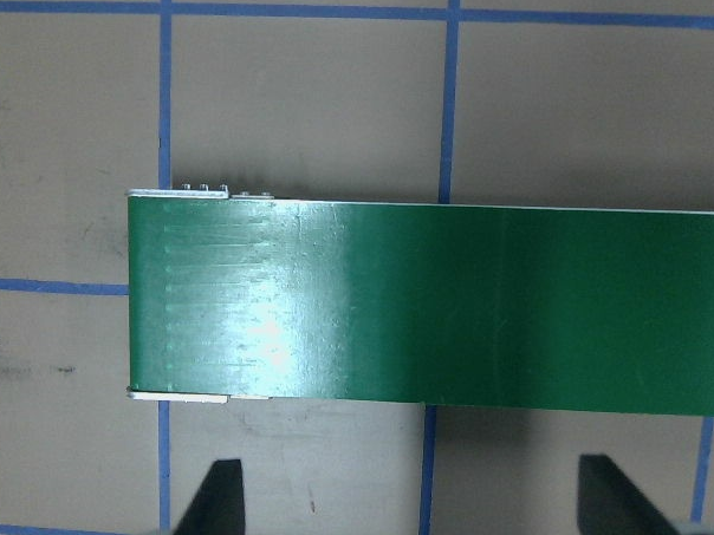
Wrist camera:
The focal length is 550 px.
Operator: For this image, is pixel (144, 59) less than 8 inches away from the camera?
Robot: No
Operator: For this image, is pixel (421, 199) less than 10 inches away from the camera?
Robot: No
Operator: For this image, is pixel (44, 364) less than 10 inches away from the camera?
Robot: No
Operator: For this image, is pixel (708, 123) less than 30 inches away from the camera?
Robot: Yes
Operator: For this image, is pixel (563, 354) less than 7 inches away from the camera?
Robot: No
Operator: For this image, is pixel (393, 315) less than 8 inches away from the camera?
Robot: No
